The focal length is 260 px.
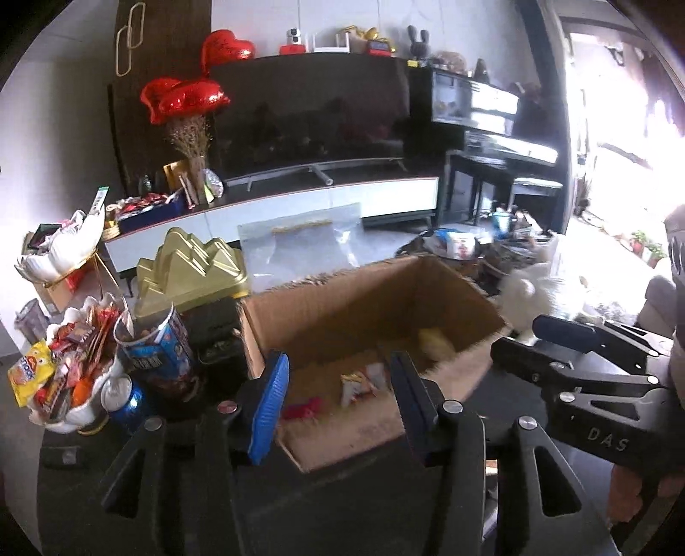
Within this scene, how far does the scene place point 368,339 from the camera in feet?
1.20

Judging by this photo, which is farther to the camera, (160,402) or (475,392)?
(475,392)

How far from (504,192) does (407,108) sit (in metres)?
0.83

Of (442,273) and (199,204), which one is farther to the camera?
(199,204)

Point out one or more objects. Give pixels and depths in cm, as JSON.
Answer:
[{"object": "blue snack cup", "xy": [159, 347], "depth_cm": 24.8}, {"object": "blue can", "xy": [124, 398], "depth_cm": 19.7}, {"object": "gold box", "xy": [193, 270], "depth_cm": 35.0}, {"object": "open cardboard box", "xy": [364, 308], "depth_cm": 32.7}]

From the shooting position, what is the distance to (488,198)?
1640 millimetres

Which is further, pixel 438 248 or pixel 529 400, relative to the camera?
pixel 438 248

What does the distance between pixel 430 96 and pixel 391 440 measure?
1712 millimetres

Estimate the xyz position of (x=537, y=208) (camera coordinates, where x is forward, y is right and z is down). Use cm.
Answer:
(169.5, 169.0, -69.9)

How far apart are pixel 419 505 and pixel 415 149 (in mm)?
1821

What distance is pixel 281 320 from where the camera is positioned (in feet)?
0.95

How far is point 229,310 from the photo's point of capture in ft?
1.15

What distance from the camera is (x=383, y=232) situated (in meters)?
1.65

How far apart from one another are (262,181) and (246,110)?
1.445 ft

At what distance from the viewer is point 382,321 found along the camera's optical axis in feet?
1.17

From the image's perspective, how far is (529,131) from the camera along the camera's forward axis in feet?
4.81

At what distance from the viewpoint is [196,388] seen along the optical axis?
0.31 metres

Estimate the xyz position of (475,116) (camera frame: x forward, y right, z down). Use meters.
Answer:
(1.334, 0.936, -1.202)
